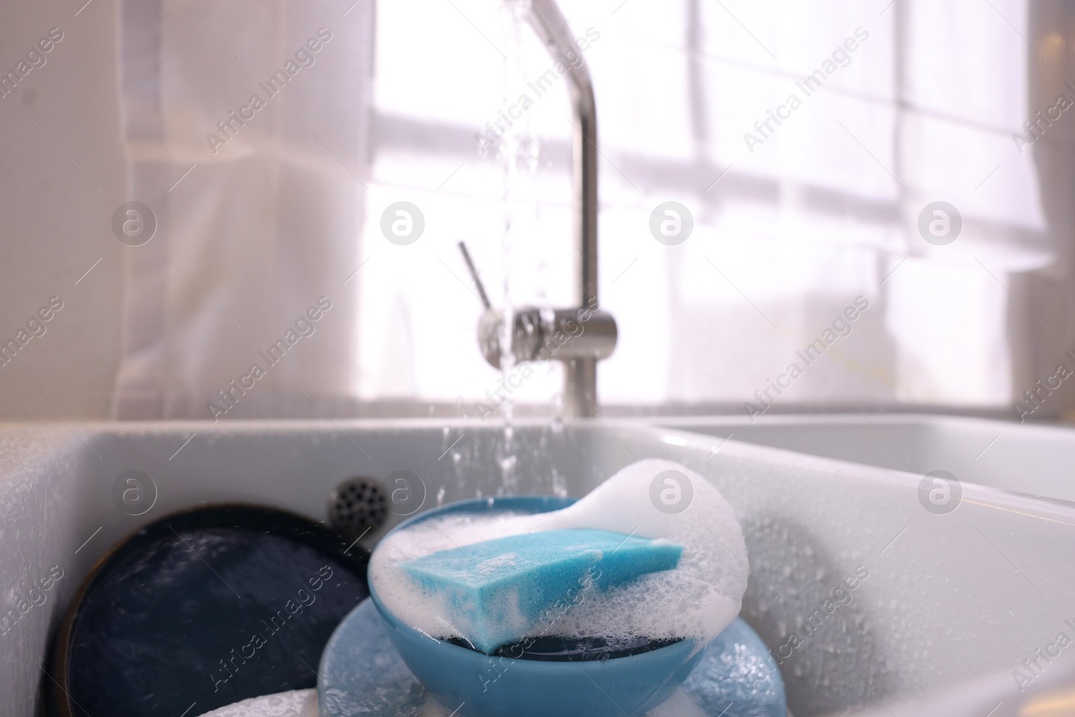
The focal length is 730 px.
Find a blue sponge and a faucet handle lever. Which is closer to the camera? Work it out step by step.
Blue sponge: pixel (531, 576), depth ≈ 25.8 cm
Faucet handle lever: pixel (476, 276), depth ≈ 54.6 cm
Compare the depths: 25.8 < 54.6
Closer to the camera: blue sponge
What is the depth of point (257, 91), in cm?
66.9
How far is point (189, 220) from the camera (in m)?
0.647
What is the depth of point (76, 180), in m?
0.634
